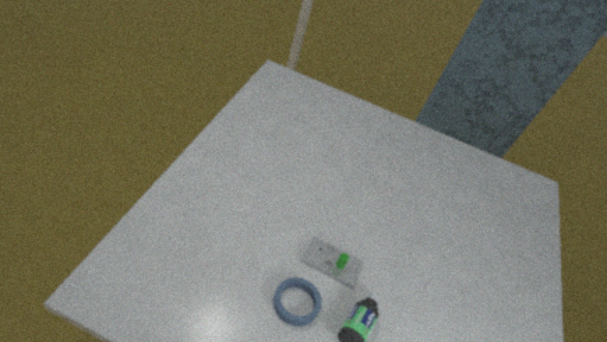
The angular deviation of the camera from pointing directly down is 45°.
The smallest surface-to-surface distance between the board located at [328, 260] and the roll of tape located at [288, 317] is 0.050 meters.
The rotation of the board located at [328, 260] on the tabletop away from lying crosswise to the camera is 24°.
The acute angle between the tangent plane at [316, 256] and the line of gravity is 89°.
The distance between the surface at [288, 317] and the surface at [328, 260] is 0.182 meters.
